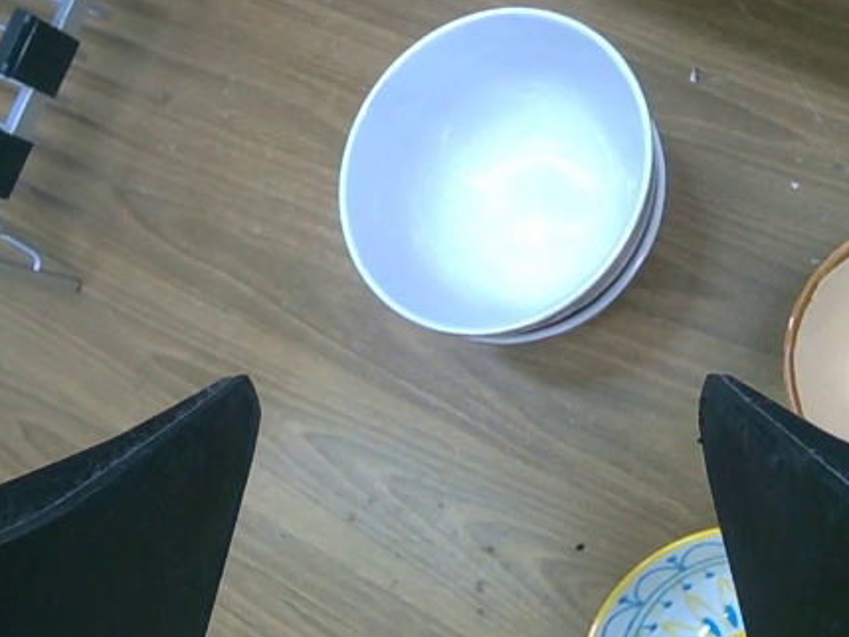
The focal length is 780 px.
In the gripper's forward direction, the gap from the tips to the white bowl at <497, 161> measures 0.160 metres.
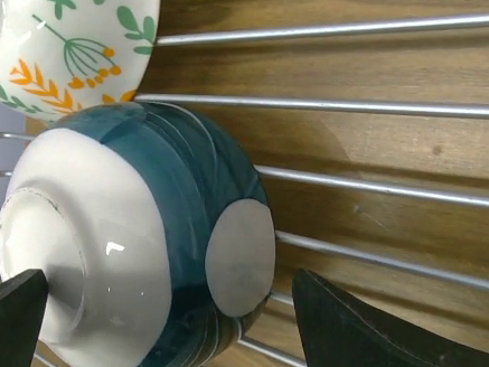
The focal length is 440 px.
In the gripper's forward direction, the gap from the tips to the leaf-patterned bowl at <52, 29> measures 0.079 metres.
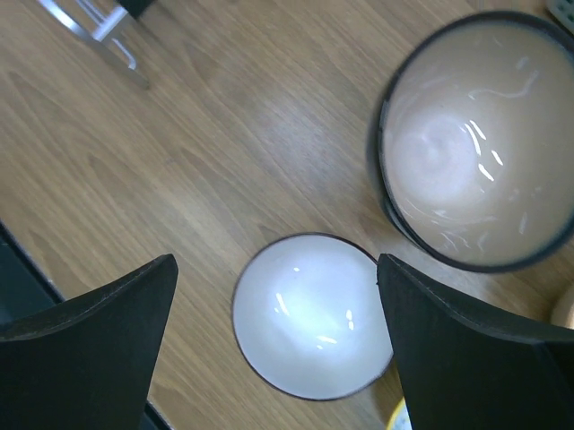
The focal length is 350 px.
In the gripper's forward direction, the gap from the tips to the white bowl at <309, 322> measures 0.040 metres.
